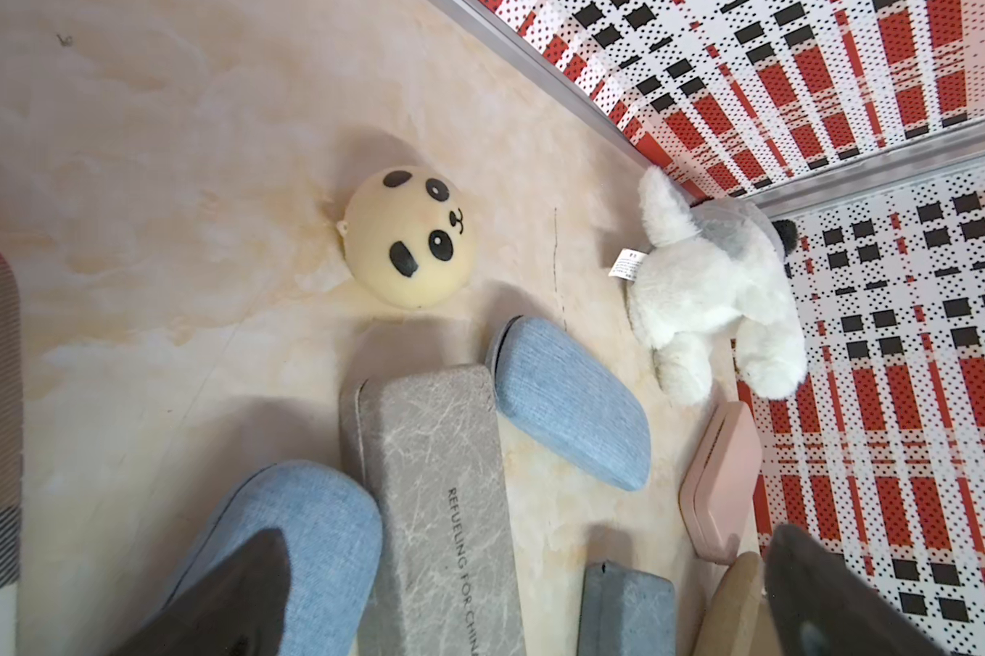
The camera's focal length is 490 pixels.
Given the gripper's current pointing direction, how far ahead of the fingertips is the grey case at (627, 638)? Report lengths in inches. Roughly is fine. Number only.
Answer:
4
How far must the arm move sideways so the gripper is aligned with the panda ball? Report lengths in inches. Roughly is fine.
Answer:
2 left
To line the hand up with the grey case at (627, 638), how far left or right, and how far up or down? Report lengths in inches. Roughly is fine.
Answer:
2 right, then 9 down
What is the forward (approach-axis) distance from the jaw tips to the panda ball? Report lengths in inches. Roughly is fine. Number only.
Answer:
6
